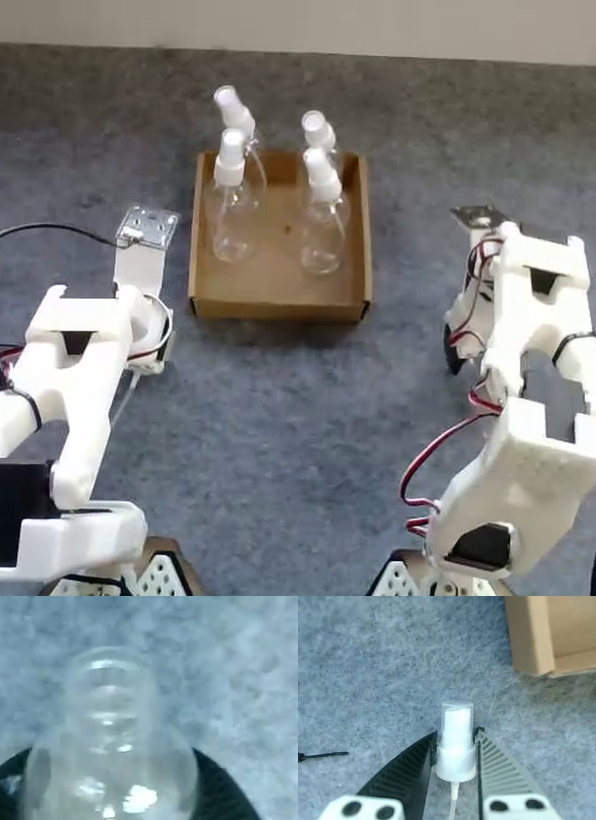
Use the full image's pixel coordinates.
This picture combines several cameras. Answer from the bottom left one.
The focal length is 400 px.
Which one is more in the foreground, the point at x=95, y=604 or the point at x=252, y=792?
the point at x=95, y=604
What depth does the camera see the point at x=235, y=611 at?
roughly 95 millimeters
Tell me how far into the scene the point at x=261, y=804 sits, measured from the camera.
roughly 133 millimeters
Where along the depth axis is the point at x=11, y=712, counting from the camera?
roughly 113 millimeters
